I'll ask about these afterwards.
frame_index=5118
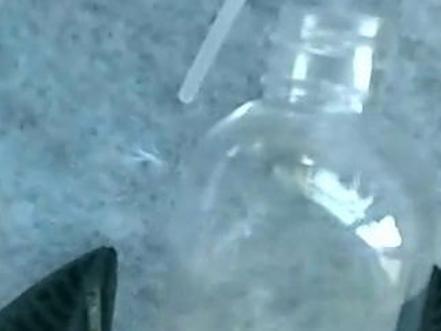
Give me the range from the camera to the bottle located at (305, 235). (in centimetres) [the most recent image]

12.6

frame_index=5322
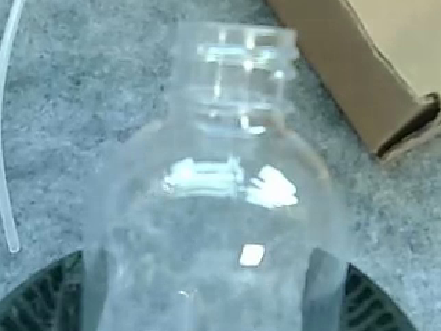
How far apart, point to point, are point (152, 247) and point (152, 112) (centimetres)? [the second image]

8.1

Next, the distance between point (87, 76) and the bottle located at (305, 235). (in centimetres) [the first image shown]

5.3

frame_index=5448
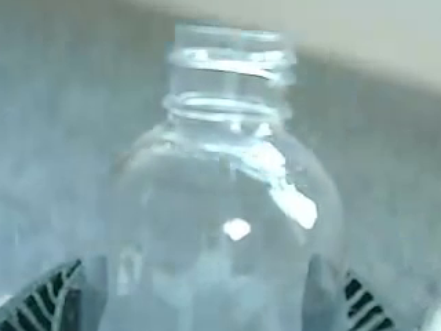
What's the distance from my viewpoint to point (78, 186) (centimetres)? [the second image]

17.2

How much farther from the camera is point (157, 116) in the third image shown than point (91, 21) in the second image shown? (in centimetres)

20.1

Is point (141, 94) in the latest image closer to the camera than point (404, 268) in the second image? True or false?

False

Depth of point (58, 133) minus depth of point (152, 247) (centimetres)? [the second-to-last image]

7.0

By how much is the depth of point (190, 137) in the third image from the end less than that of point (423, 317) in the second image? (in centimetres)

5.2

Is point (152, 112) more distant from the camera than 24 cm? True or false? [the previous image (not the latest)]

False

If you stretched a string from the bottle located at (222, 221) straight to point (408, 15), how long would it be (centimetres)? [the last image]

36.1

